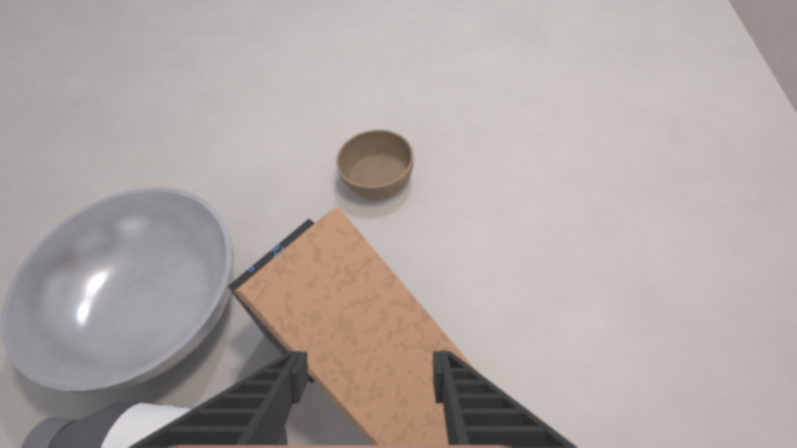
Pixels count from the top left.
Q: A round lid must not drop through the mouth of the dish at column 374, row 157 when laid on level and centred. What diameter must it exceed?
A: About 4.9 cm.
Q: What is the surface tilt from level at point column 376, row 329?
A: About 37 degrees.
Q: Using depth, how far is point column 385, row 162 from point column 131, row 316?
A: About 18.9 cm.
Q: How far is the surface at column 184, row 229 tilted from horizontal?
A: About 50 degrees.
